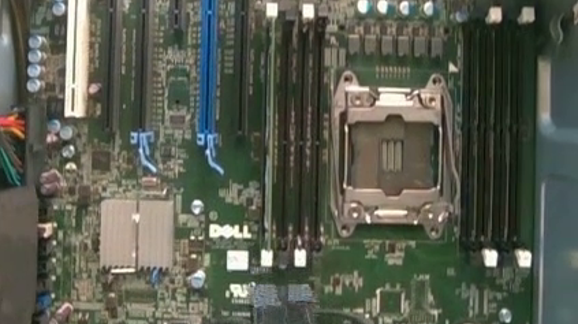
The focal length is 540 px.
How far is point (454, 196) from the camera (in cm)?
33.6
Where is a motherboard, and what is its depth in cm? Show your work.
Position in the image: (291, 105)
Endpoints: (48, 136), (532, 136)
Apparent size = 532 - 48 = 484 px
Physical size ≈ 30.5 cm
Depth = focal length · physical size / apparent size = 540 · 30.5 / 484 = 34.0 cm
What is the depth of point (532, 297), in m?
0.34
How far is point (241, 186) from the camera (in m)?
0.34
